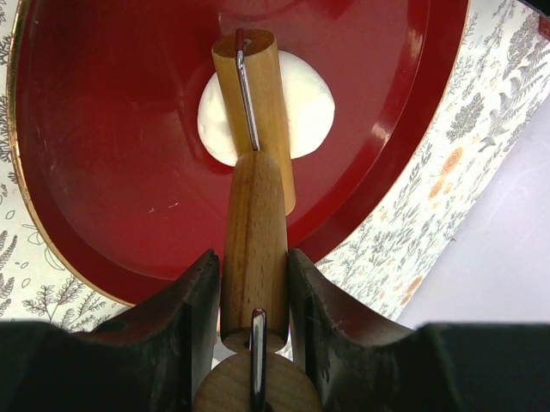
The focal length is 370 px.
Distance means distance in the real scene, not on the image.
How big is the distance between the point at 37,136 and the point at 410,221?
0.44 metres

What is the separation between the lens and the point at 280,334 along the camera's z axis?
0.11 metres

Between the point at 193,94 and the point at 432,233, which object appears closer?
the point at 193,94

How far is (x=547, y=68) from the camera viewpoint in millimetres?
484

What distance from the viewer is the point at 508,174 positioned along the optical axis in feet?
1.95

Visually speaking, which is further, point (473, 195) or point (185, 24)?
point (473, 195)

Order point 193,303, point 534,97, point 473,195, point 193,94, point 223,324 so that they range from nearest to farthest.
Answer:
point 193,303 < point 223,324 < point 193,94 < point 534,97 < point 473,195

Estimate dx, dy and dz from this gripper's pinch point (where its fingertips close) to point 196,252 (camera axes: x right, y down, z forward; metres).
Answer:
(-0.048, 0.014, 0.117)

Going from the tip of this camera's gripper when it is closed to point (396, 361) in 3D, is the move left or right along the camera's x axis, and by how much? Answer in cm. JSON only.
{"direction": "right", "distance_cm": 2.2}

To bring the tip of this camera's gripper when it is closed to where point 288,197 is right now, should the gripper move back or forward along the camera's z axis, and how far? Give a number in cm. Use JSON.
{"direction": "forward", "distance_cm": 4.7}

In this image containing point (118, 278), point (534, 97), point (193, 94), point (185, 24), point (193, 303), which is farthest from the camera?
point (534, 97)

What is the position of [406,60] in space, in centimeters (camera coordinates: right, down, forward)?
(10.1, -11.2, 29.3)

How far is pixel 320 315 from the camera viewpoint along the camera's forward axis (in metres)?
0.08

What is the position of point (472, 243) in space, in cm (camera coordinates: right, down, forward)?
(33.1, 6.3, 64.2)

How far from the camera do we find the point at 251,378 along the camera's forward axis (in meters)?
0.09

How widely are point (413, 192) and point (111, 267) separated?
35.5 cm

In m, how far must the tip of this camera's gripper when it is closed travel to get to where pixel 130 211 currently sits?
0.10

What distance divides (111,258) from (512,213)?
1.964 feet

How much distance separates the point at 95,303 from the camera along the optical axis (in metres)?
0.24

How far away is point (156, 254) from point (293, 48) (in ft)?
0.51

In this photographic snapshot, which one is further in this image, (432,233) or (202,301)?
(432,233)

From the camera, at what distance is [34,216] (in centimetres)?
15.3

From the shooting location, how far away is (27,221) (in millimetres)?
180

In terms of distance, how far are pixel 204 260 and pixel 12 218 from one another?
11.8 cm

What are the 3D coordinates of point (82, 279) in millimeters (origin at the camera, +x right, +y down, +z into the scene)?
(-101, 39, 188)

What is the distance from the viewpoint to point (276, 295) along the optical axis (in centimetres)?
11.9

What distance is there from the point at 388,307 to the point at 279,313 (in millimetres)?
597
